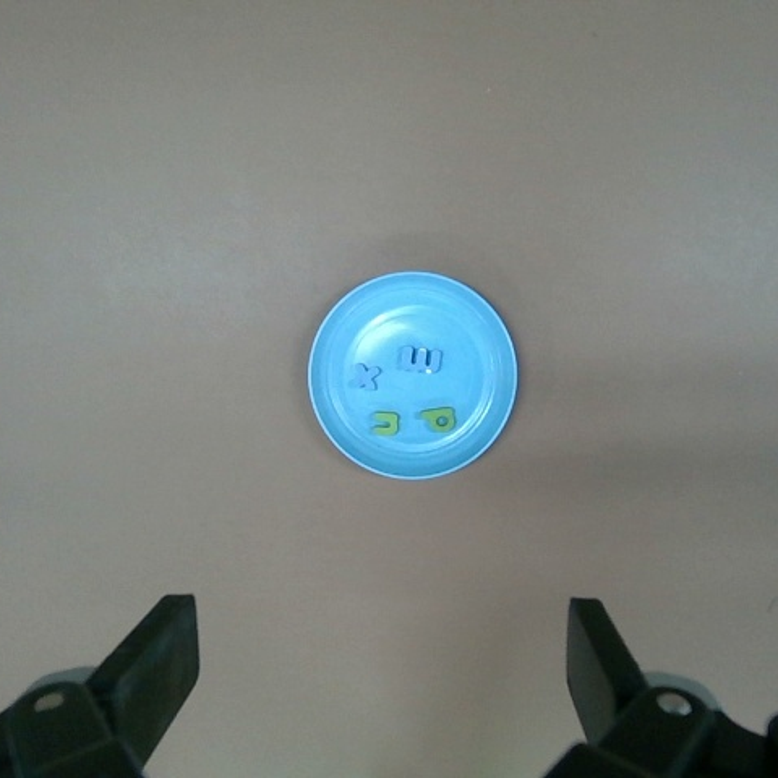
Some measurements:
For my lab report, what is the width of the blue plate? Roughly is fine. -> 8 in
